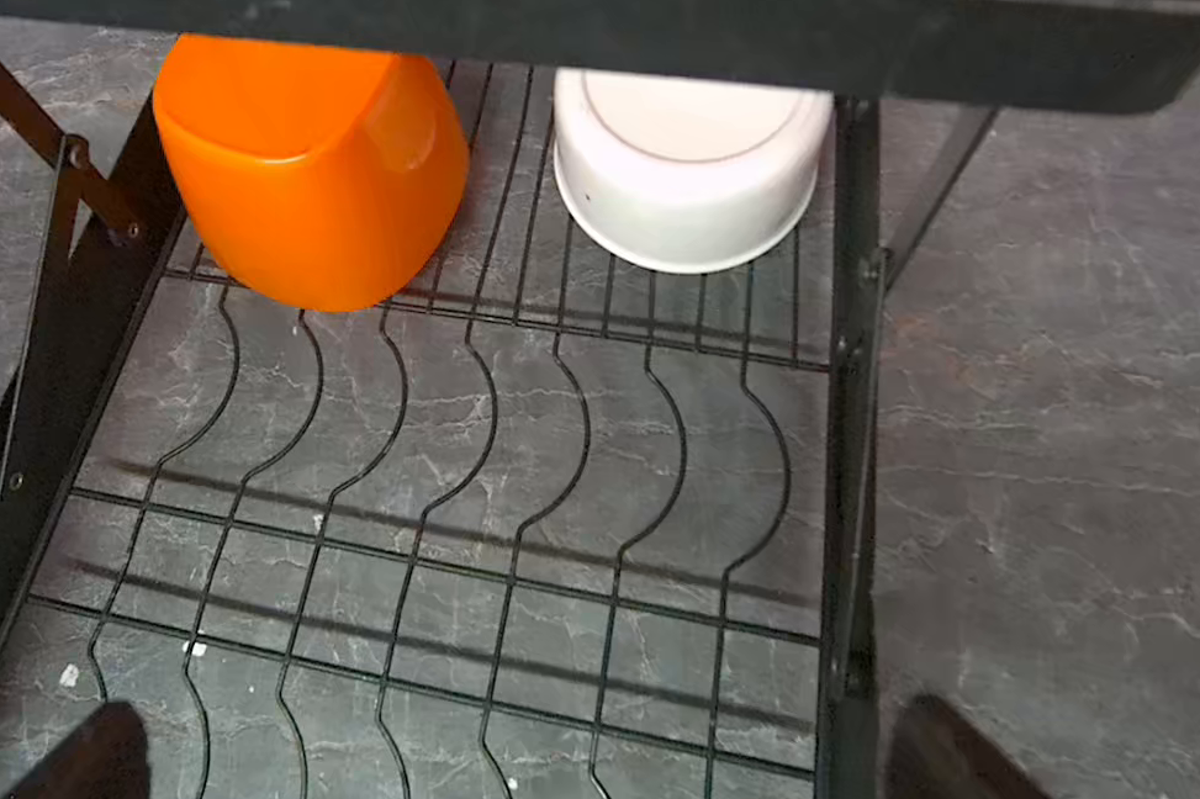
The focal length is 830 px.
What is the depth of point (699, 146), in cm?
28.9
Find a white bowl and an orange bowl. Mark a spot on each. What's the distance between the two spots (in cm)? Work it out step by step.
White bowl: at (682, 160), depth ≈ 28.8 cm
Orange bowl: at (312, 139), depth ≈ 27.9 cm
Difference in the image plane ≈ 12.6 cm
Depth difference = 28.8 - 27.9 = 0.9 cm
Distance = √(difference in the image plane² + depth difference²) = √(12.6² + 0.9²) = 12.6 cm
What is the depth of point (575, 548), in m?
0.29
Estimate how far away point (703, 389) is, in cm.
30.8
